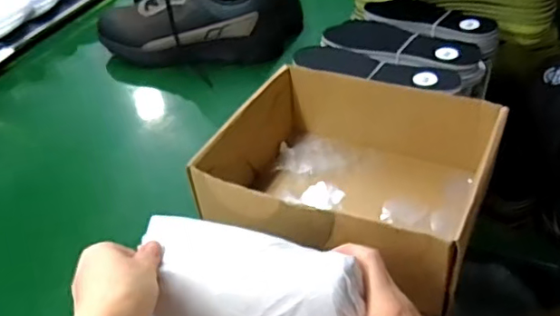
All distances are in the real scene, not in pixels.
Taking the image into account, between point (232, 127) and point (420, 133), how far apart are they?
8.79 inches

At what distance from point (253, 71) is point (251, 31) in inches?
2.51

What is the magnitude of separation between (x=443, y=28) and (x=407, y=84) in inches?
7.67

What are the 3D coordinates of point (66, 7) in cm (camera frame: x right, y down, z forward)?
(-42.2, -29.7, 111.6)

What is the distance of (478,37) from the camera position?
77.8cm

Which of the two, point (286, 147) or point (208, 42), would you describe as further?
point (208, 42)

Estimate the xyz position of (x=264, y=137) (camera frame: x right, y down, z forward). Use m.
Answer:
(-0.019, -0.024, 0.668)

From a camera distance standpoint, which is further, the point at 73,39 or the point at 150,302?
the point at 73,39

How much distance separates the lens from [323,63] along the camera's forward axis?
707 millimetres

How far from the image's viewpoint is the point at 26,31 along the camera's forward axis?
1014 mm

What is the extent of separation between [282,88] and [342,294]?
13.70 inches

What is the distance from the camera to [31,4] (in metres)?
0.997

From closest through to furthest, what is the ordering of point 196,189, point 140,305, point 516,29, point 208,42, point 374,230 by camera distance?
point 140,305 < point 374,230 < point 196,189 < point 516,29 < point 208,42

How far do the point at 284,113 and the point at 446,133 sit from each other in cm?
19.6

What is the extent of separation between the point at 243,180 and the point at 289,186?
2.10 inches

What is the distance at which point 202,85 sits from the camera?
89.2 cm

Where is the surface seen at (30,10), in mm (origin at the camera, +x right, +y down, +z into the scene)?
(-438, -259, 992)

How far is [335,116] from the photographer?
0.709 meters

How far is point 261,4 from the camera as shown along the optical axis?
2.906ft

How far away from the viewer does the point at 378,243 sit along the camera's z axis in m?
0.476

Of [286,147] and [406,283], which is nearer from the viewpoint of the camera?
[406,283]

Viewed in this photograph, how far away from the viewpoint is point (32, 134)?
842mm

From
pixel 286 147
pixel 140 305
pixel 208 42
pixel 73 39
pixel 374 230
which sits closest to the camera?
pixel 140 305
